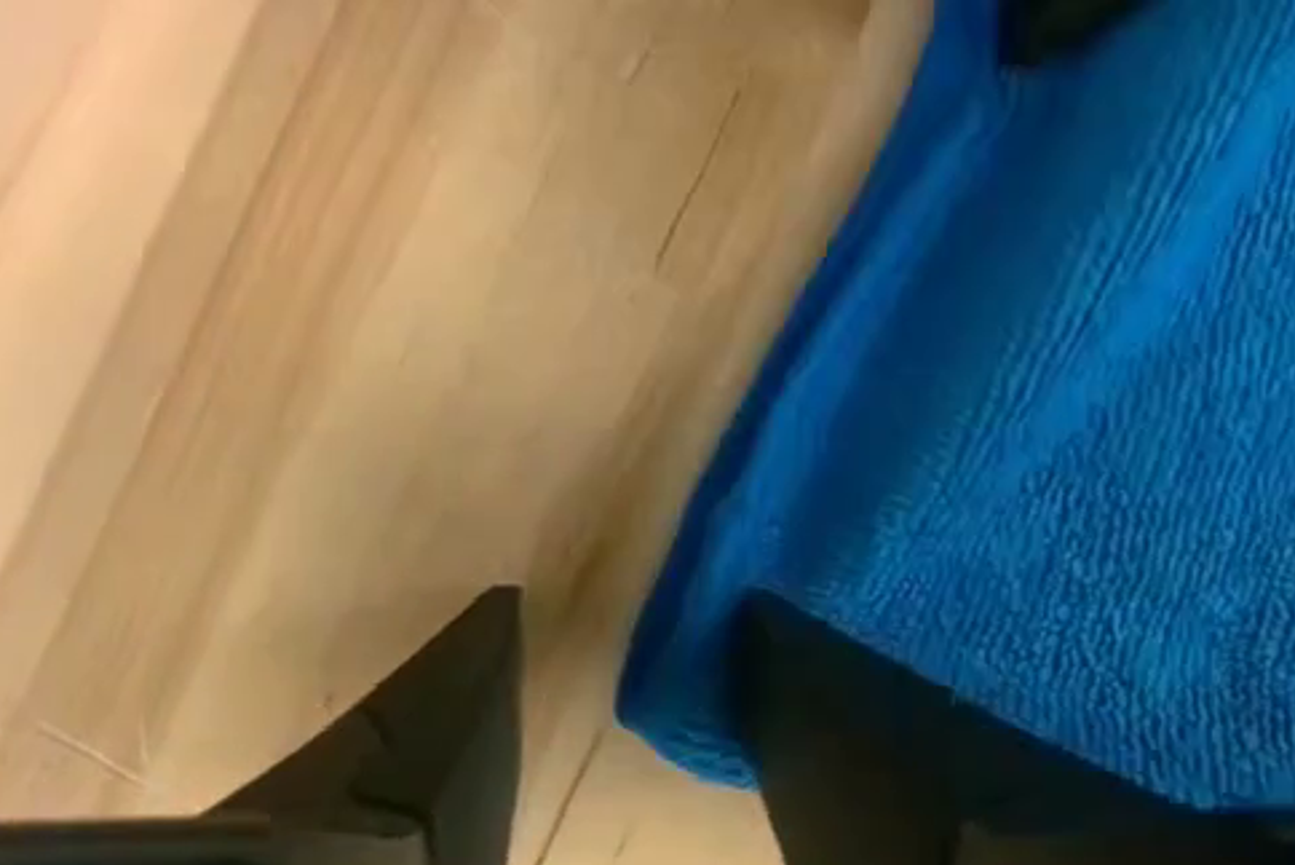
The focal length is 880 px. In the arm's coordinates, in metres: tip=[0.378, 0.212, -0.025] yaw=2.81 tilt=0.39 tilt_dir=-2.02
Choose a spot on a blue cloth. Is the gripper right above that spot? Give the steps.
Blue cloth: pixel (1066, 472)
Where the gripper would land: (648, 630)
Gap right in the image ≈ 0.046 m
Gap up in the image ≈ 0.019 m
Image right, in the arm's axes = (cos(yaw), sin(yaw)) = (cos(2.81), sin(2.81)) = (-0.946, 0.326)
Image up, in the arm's axes = (-sin(yaw), cos(yaw)) = (-0.326, -0.946)
Move = gap right × image right + gap up × image up = 0.046 × (-0.946, 0.326) + 0.019 × (-0.326, -0.946) = (-0.050, -0.003) m
New position = tip + move = (0.378, 0.212) + (-0.050, -0.003) = (0.328, 0.209) m
Length of the move = √((-0.050)² + (-0.003)²) = 0.050 m
Lined up (within 0.02 m)? 0.050 ≥ 0.02, so no
